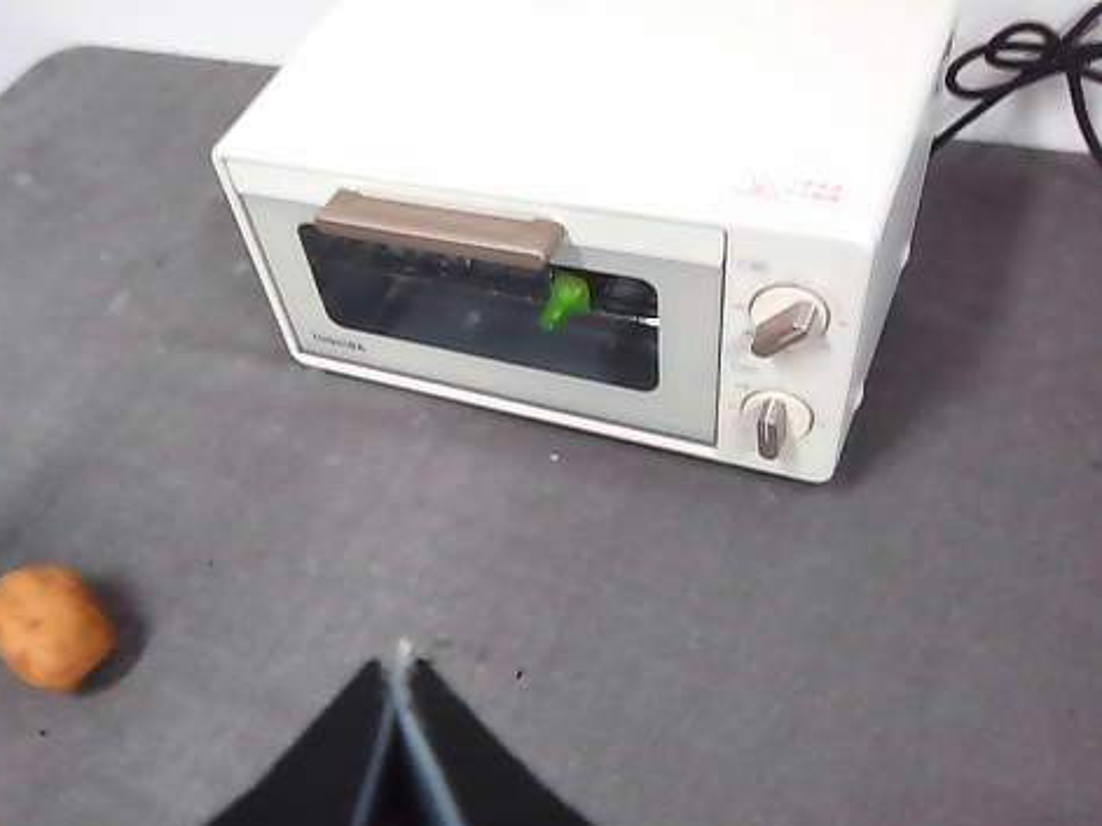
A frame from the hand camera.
Operator: The potato would end up on which side, right or left, if the picture were turned through 360°?
Robot: left
Operator: Would the potato mostly fit inside a crop of the image's left half?
Robot: yes
